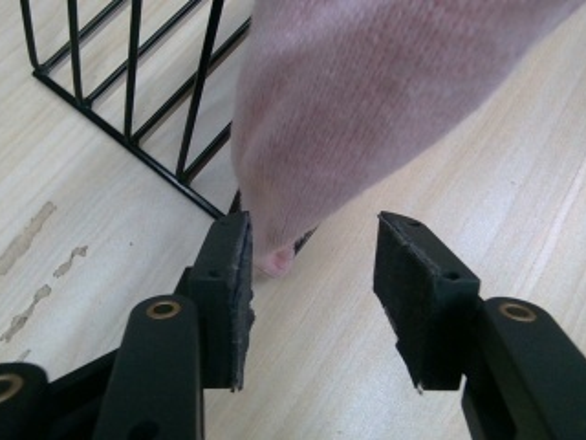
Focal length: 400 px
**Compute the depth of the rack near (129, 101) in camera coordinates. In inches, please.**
about 6.7 in

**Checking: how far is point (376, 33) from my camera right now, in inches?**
about 2.5 in

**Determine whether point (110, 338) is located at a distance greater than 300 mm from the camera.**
no

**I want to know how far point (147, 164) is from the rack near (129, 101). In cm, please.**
about 3.2 cm

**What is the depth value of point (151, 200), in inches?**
about 7.5 in

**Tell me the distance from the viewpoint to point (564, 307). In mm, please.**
about 195 mm

